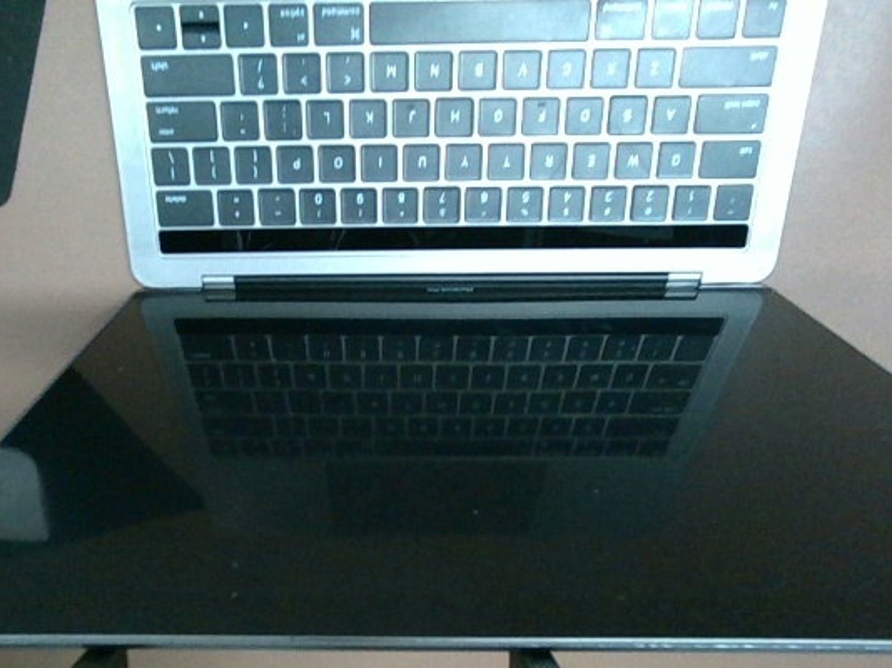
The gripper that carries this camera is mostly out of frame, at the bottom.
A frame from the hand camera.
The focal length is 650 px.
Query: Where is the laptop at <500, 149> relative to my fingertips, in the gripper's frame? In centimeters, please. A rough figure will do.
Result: 7 cm right; 17 cm up; 14 cm forward
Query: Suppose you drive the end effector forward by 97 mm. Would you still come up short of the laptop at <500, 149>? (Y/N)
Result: Y
